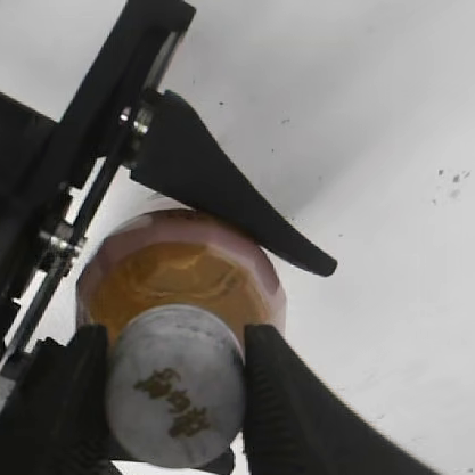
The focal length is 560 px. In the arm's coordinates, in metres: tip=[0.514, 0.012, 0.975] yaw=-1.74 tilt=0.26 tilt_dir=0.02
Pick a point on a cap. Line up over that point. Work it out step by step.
Cap: pixel (175, 394)
Going straight down, the gripper lands at: (178, 369)
Gap right in the picture ≈ 0.000 m
Gap up in the picture ≈ 0.001 m
Picture right, in the arm's axes = (cos(yaw), sin(yaw)) = (cos(-1.74), sin(-1.74)) = (-0.168, -0.986)
Picture up, in the arm's axes = (-sin(yaw), cos(yaw)) = (0.986, -0.168)
Move = gap right * picture right + gap up * picture up = 0.000 * (-0.168, -0.986) + 0.001 * (0.986, -0.168) = (0.001, 0.000) m
New position = tip + move = (0.514, 0.012) + (0.001, 0.000) = (0.515, 0.012) m
Distance to move = sqrt(0.001^2 + 0.000^2) = 0.001 m
Lined up before moving (within 0.02 m)? 0.001 < 0.02, so yes
